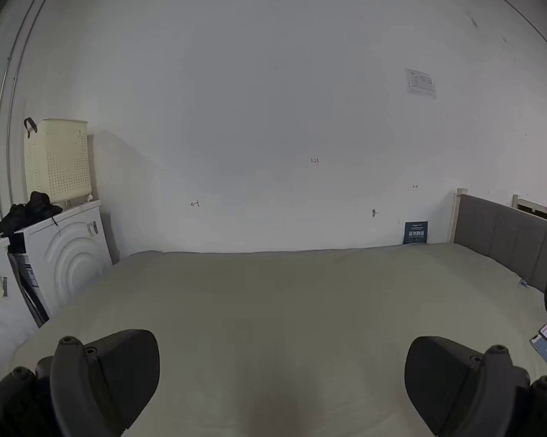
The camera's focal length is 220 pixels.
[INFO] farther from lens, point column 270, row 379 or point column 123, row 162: Point column 123, row 162
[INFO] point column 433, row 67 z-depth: 915mm
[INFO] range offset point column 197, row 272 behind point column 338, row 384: 563mm
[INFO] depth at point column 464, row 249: 926mm
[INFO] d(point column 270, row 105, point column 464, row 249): 1324mm
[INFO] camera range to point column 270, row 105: 1027mm
